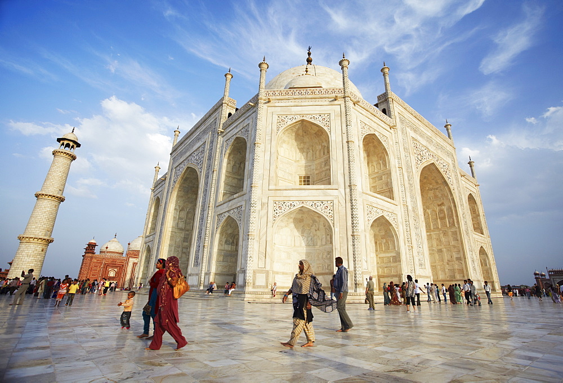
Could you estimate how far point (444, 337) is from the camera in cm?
375

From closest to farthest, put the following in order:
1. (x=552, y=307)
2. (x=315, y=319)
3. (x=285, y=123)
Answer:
(x=315, y=319), (x=552, y=307), (x=285, y=123)

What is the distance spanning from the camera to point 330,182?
14.1 meters

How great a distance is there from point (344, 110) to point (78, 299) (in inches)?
566

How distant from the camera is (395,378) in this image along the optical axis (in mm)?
2100

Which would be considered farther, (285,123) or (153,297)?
(285,123)

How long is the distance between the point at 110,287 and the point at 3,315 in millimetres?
27954

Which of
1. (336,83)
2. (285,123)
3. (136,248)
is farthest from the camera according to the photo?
(136,248)

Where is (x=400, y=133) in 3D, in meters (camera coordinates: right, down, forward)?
(6.92, -3.39, 17.06)

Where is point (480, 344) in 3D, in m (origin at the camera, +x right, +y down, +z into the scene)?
(2.18, 1.68, 3.21)

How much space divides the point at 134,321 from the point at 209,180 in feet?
41.6

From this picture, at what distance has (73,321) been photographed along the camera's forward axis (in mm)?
5027

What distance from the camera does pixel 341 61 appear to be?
15.5 meters

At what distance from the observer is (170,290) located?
3156 millimetres

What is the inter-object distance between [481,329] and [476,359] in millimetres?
2272

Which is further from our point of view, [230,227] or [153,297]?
[230,227]

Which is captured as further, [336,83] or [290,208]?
[336,83]

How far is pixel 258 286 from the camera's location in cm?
1175

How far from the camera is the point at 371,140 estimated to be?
15938 mm

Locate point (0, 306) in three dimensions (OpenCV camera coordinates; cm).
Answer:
(-726, 298, 759)

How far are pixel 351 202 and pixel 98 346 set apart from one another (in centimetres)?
1068

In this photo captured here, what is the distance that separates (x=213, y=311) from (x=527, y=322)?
21.5 feet

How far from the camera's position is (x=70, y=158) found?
76.4 feet
